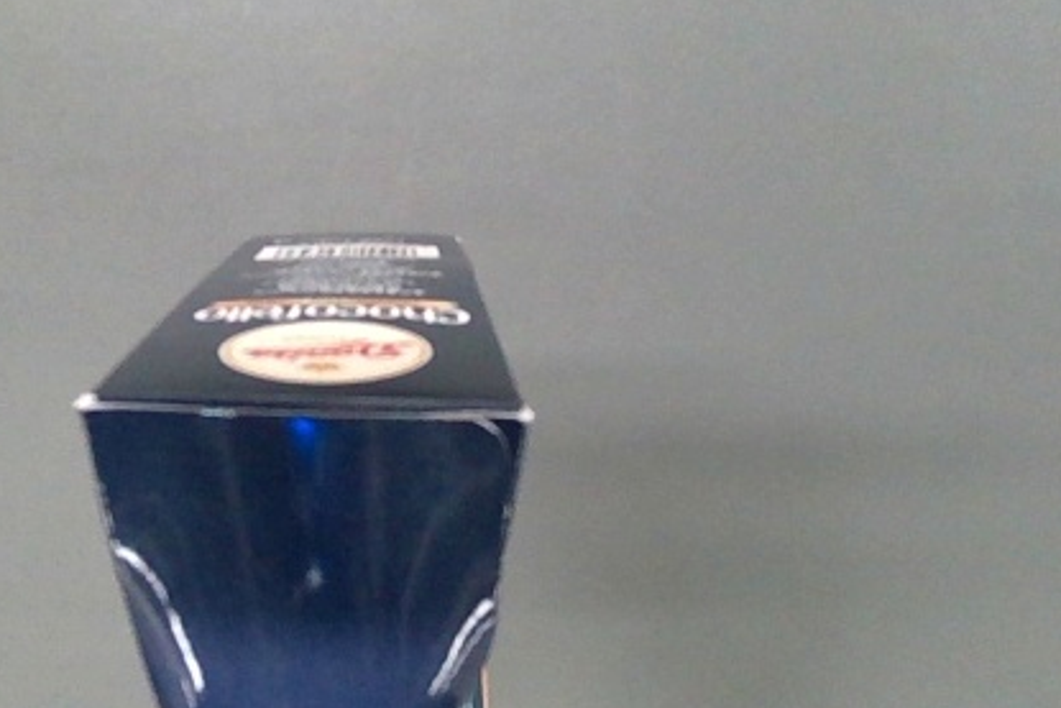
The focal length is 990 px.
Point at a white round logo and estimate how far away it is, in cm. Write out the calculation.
Pixel: (302, 354)
Opposite edges: (218, 354), (433, 354)
Size in pixels = 433 - 218 = 215 px
Real size ≈ 2.2 cm
Depth = focal length * real size / size in pixels = 990 * 2.2 / 215 = 10.1 cm
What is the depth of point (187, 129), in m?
0.494
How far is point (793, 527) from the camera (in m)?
0.542
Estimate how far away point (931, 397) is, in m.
0.517
